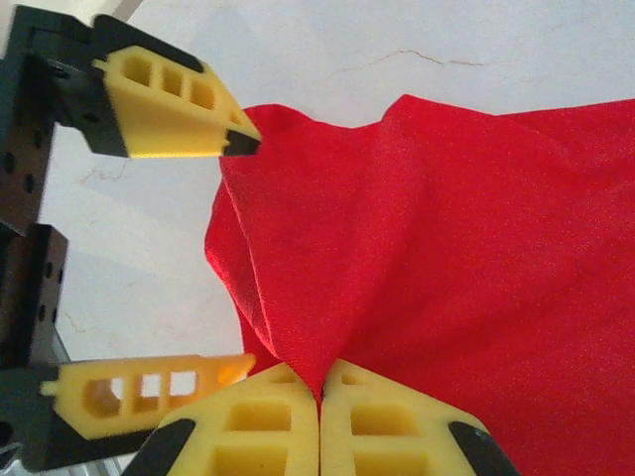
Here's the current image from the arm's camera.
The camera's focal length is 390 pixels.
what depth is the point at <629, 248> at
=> 19.9 cm
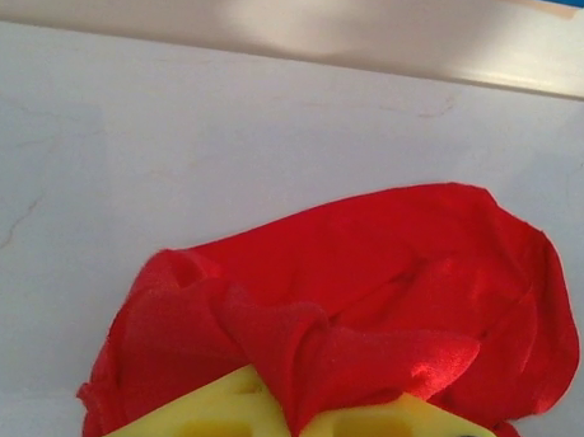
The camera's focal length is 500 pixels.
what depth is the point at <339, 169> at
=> 51.2 cm
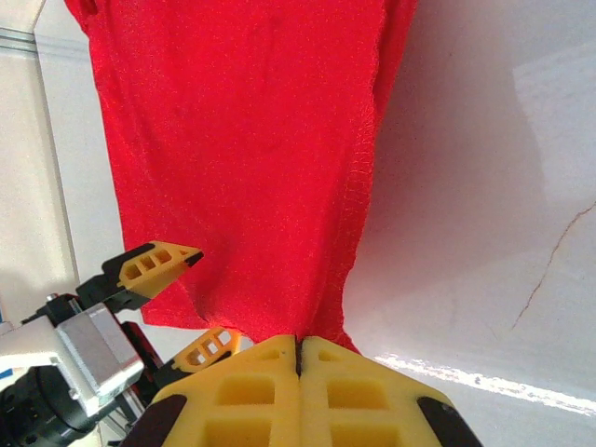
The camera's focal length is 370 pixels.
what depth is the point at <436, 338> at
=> 20.6 cm
